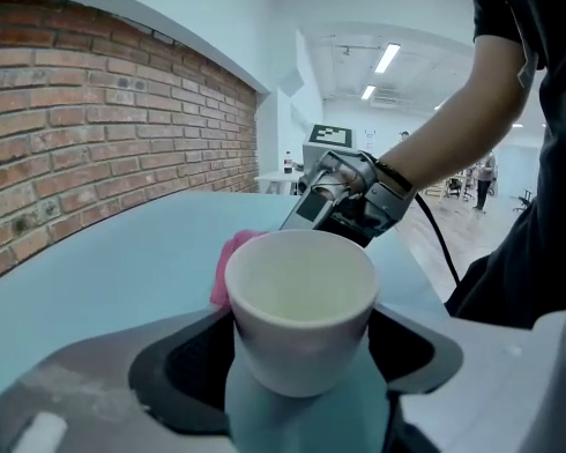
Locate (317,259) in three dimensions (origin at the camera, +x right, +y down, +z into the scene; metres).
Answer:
(0.020, 0.020, 0.101)

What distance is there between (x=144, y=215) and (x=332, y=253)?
1.786 ft

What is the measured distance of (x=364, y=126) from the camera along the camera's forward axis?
13.679ft

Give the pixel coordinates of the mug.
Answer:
[302, 306]

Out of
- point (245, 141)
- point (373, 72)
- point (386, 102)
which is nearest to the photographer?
point (245, 141)

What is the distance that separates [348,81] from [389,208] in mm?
4977

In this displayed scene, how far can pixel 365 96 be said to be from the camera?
3727 mm

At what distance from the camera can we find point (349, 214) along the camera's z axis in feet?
0.671

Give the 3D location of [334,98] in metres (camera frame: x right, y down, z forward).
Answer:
(1.370, -3.530, 4.031)

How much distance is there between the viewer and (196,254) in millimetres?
266

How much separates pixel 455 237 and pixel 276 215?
2534 millimetres

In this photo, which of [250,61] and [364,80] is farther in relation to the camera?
[364,80]

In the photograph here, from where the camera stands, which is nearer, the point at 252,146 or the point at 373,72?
the point at 252,146

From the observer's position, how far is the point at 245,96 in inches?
42.24

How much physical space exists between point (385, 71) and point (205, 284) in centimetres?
464.8

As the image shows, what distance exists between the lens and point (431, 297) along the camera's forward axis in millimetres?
166

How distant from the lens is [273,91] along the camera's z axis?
117.0 centimetres

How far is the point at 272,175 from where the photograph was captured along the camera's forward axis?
114.7cm
